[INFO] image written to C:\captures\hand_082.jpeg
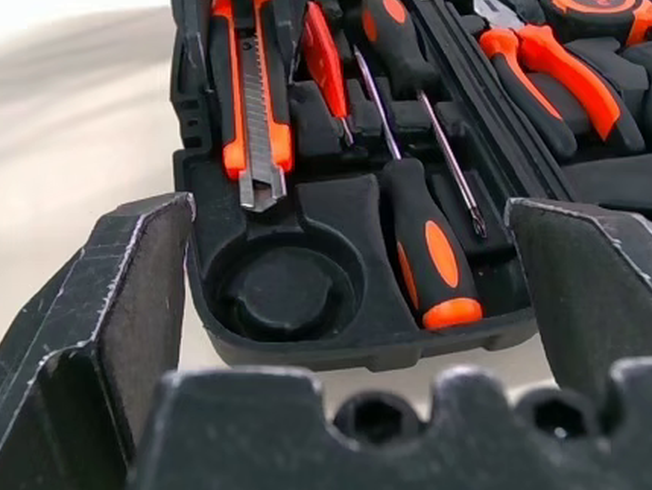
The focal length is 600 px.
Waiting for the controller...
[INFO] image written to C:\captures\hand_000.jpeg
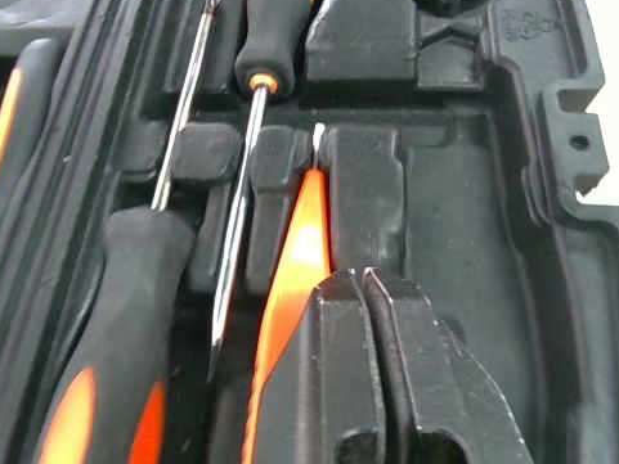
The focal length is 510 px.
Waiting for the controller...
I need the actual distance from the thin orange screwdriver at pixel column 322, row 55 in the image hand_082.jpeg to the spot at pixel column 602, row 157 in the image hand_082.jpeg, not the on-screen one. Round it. 0.14 m
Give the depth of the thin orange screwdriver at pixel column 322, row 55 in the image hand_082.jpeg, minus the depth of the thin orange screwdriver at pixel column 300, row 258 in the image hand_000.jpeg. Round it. 0.17 m
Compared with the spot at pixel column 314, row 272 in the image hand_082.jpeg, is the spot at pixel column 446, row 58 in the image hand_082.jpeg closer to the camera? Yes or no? no
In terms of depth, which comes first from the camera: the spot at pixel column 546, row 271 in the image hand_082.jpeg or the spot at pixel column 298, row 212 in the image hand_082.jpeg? the spot at pixel column 546, row 271 in the image hand_082.jpeg
